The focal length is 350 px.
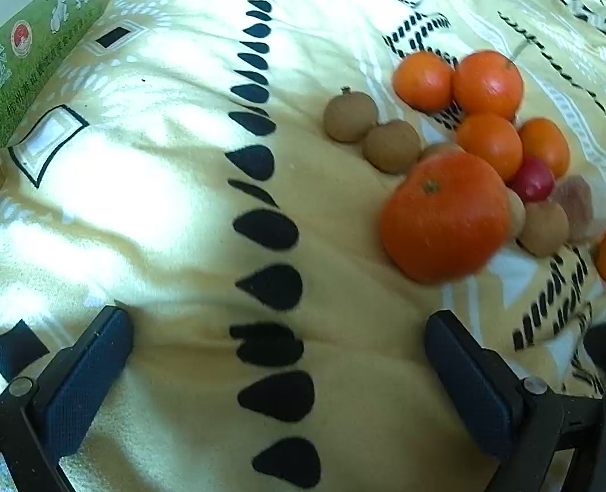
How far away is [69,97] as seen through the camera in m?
0.129

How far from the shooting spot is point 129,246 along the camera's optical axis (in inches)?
3.81

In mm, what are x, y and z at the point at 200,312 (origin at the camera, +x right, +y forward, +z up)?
(-27, 91, -18)

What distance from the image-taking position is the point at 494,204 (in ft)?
0.323

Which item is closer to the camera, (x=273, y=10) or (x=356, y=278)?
(x=356, y=278)

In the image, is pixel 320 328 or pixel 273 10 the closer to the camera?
pixel 320 328

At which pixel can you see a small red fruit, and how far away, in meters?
[533, 179], 0.143 meters

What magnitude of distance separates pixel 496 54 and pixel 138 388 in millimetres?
212

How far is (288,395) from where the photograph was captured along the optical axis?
8.5cm

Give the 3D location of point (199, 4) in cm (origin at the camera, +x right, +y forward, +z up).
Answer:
(-7.1, 19.6, 16.9)

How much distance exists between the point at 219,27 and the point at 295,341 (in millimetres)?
194

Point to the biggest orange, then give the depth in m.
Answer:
[446, 216], 0.100 m

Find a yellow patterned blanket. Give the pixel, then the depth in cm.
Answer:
(170, 185), 10.4 cm

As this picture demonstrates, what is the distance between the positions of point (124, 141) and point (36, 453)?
0.333 feet

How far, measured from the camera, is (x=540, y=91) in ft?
0.680

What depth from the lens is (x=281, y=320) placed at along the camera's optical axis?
9.4cm

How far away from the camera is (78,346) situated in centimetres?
7.1

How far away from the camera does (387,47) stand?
8.39 inches

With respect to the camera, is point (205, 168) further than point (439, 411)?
Yes

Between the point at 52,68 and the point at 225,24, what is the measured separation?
11.5 centimetres
